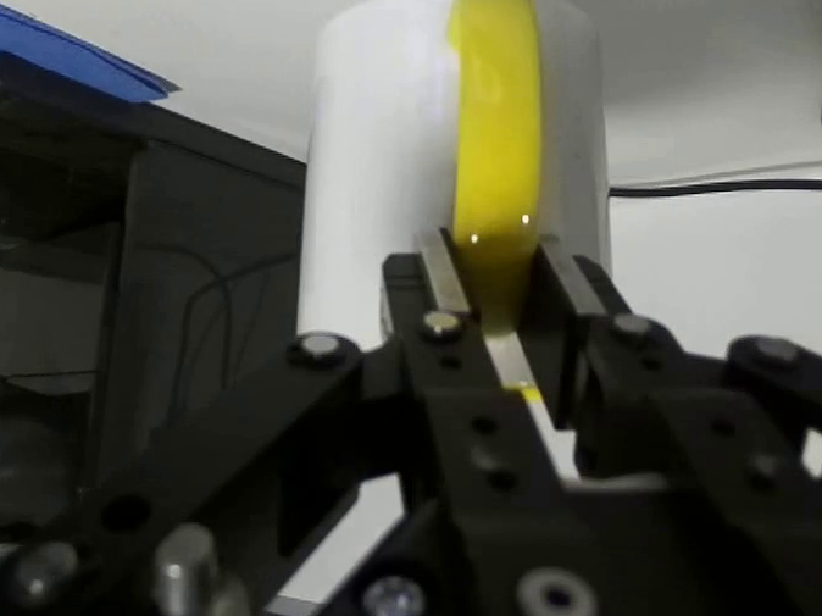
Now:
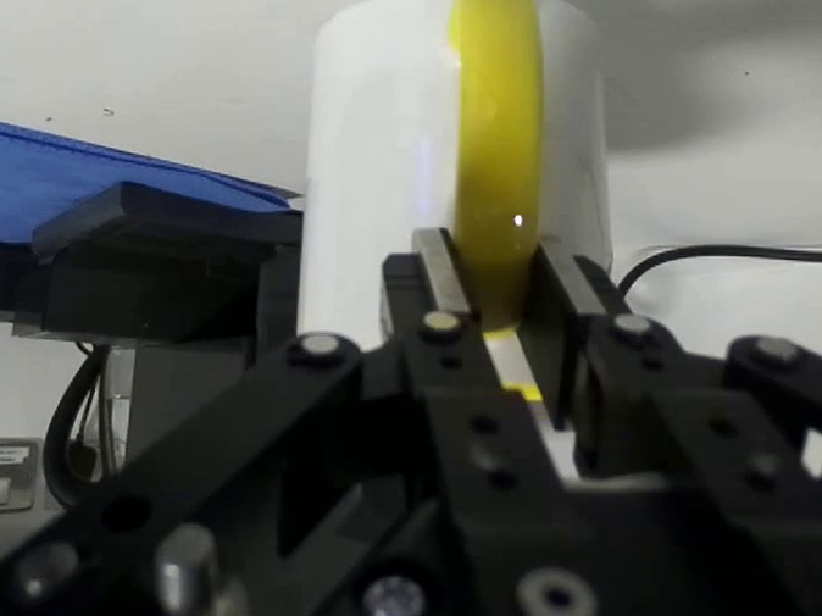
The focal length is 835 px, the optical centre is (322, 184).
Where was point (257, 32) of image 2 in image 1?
out of view
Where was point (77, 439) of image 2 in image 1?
out of view
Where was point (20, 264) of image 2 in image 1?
out of view
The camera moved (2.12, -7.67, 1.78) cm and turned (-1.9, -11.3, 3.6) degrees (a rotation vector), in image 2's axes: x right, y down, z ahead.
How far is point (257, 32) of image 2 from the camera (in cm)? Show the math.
Same point in image 1: out of view, so can't triangulate
Depth ≈ 27.8 cm
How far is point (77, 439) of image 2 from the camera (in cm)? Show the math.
Same point in image 1: out of view, so can't triangulate
Depth ≈ 99.6 cm
